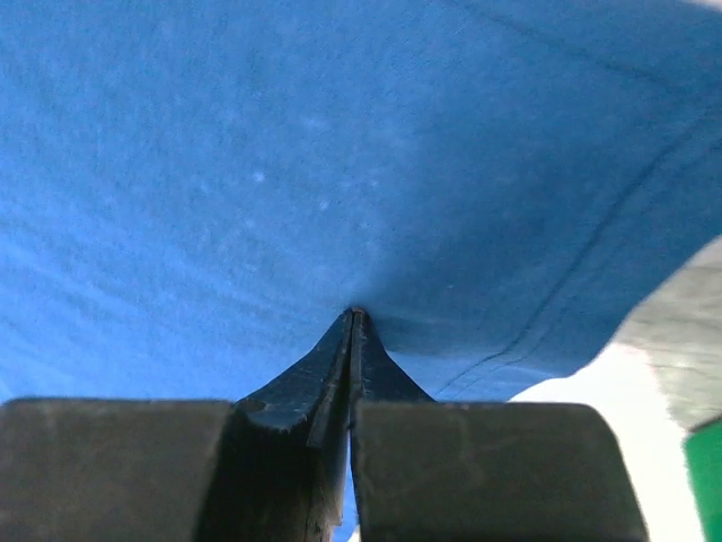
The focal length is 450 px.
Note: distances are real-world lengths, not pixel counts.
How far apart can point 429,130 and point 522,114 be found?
0.021 m

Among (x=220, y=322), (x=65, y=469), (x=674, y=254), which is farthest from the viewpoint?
(x=220, y=322)

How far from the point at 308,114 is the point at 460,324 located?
8.0 centimetres

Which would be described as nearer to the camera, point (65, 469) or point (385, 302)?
point (65, 469)

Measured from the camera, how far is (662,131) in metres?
0.092

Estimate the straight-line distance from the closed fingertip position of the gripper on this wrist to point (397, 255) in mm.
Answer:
32

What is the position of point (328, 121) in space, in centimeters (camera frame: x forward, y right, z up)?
(10.5, -1.0, 3.5)

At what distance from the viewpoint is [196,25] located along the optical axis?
93 millimetres

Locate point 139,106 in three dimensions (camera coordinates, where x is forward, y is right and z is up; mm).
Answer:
(110, -58, 41)

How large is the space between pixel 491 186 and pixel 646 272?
0.048 m

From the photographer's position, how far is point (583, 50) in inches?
3.31

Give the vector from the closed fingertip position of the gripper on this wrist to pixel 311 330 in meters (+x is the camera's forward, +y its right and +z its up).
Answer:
(0.014, -0.016, -0.004)

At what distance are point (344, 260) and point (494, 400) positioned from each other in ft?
0.302

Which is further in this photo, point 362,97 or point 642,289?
point 642,289

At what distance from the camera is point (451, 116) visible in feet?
0.324

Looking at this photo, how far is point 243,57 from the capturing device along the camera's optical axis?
0.096m

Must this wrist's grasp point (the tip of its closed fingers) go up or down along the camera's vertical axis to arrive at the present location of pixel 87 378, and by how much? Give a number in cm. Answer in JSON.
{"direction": "down", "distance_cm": 3.9}

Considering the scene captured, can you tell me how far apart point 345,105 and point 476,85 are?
2.9cm

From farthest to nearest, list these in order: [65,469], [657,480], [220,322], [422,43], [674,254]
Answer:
[657,480] → [220,322] → [674,254] → [422,43] → [65,469]

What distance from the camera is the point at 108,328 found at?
190 millimetres

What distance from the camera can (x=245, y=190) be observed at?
12.6 centimetres

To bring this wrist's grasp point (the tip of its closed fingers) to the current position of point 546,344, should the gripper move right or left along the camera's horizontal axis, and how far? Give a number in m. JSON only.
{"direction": "right", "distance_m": 0.062}

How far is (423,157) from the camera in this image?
10.7 cm

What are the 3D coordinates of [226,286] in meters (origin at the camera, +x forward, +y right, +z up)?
(0.157, -0.051, -0.006)

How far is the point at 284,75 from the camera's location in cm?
9.8

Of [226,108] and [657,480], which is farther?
[657,480]

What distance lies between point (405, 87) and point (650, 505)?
9.40 inches
